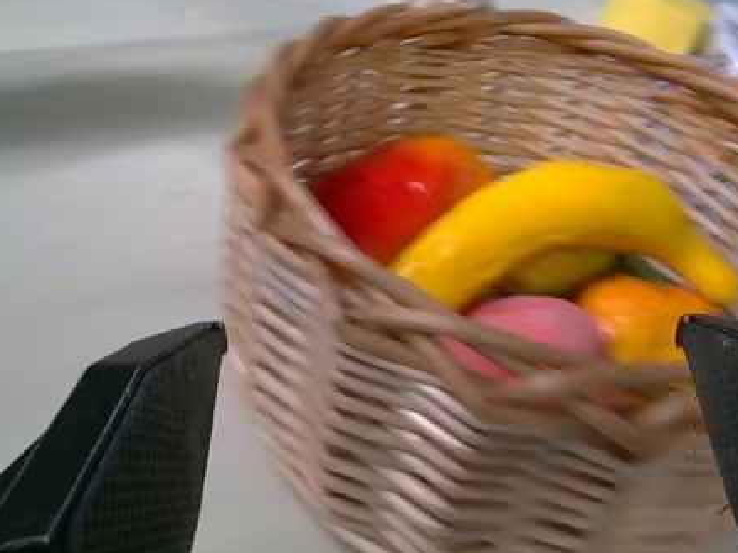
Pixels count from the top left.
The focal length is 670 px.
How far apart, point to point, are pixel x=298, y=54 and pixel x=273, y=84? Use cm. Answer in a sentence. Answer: The direct distance between pixel x=298, y=54 and pixel x=273, y=84 works out to 2.7 centimeters.
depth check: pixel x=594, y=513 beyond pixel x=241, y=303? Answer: Nope.
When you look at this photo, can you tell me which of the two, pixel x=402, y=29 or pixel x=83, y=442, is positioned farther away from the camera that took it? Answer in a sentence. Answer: Between pixel x=402, y=29 and pixel x=83, y=442, the object deeper in the scene is pixel x=402, y=29.
